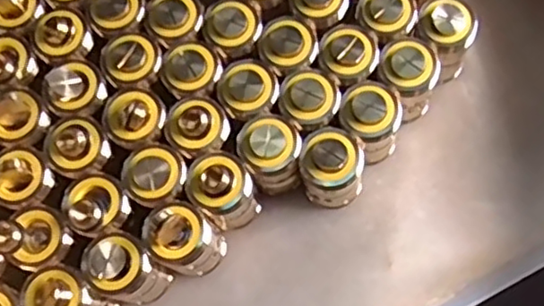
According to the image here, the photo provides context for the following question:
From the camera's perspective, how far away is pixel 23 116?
0.426 metres

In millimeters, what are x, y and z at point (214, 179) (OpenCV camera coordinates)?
(-34, 16, 393)

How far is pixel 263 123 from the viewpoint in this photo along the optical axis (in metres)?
0.400

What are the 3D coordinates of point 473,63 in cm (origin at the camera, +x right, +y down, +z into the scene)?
(14.7, -6.5, 45.9)

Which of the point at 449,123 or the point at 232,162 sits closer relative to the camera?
the point at 232,162

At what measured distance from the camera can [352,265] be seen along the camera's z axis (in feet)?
1.411

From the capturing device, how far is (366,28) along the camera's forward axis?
1.364 feet

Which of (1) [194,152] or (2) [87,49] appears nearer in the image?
(1) [194,152]

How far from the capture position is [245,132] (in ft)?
1.326

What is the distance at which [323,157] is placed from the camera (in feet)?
1.275

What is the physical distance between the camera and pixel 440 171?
44.1 centimetres

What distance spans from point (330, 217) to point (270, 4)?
0.153m

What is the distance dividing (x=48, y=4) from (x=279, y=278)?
241 millimetres

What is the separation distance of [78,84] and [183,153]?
0.082 m

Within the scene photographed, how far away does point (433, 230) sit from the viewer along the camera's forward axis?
0.429 m

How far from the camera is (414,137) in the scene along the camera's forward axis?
45.2 cm

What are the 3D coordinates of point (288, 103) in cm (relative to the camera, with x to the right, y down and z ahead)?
(1.0, -3.1, 40.3)

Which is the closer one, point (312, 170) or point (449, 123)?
point (312, 170)

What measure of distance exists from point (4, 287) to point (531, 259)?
13.12 inches

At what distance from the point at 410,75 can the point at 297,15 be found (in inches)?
3.35

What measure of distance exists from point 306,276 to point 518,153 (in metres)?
0.173
